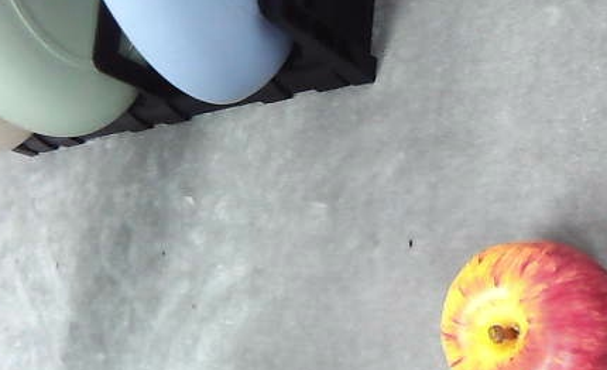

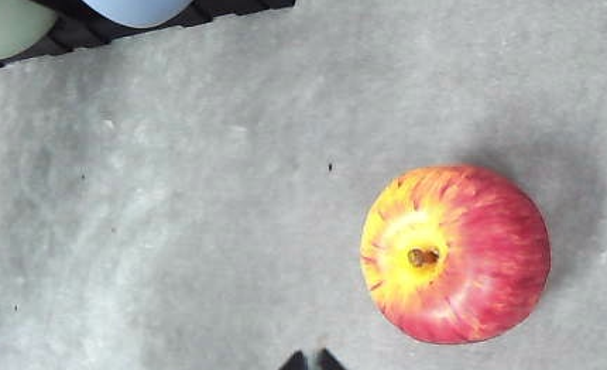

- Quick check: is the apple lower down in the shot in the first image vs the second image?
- yes
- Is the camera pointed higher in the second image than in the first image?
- no
